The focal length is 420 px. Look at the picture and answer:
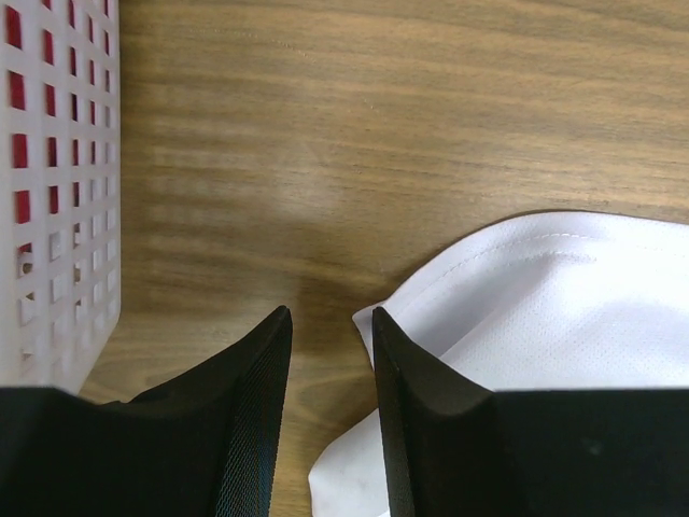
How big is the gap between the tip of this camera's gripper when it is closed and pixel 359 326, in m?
0.020

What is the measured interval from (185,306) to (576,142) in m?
0.158

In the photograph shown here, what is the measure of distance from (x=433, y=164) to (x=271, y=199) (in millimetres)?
60

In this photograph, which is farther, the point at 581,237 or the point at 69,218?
the point at 581,237

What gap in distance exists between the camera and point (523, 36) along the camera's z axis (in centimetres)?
14.2

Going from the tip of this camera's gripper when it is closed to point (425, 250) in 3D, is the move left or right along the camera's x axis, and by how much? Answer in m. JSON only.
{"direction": "right", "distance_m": 0.036}

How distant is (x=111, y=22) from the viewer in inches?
5.03

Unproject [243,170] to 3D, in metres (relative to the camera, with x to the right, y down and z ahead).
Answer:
(-0.038, -0.034, 0.153)

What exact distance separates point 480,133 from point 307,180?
64 mm

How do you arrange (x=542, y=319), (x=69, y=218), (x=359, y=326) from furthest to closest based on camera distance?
(x=359, y=326)
(x=542, y=319)
(x=69, y=218)

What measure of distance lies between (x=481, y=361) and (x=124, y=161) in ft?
0.486

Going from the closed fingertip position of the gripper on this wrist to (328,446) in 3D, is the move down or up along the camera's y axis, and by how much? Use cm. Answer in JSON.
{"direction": "down", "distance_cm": 5.4}

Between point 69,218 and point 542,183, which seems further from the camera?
point 542,183

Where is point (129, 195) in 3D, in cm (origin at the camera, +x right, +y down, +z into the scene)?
(-8.1, -2.5, 15.6)

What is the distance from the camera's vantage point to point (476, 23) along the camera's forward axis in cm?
14.1

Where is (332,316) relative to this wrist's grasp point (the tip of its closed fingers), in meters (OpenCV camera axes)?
(0.000, 0.002, 0.016)

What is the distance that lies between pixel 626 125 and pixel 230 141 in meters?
0.141

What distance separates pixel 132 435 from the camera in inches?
1.77

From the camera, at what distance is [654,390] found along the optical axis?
0.111 ft

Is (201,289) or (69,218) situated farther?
(201,289)

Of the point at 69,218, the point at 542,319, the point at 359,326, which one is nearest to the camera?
the point at 69,218

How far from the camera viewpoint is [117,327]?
6.61 inches

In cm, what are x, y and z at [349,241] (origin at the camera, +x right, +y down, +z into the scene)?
(0.1, -0.8, 15.8)

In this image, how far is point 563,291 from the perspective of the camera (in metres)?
0.144

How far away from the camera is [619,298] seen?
0.482 feet

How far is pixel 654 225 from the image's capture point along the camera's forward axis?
0.498 feet

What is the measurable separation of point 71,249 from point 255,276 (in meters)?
0.067
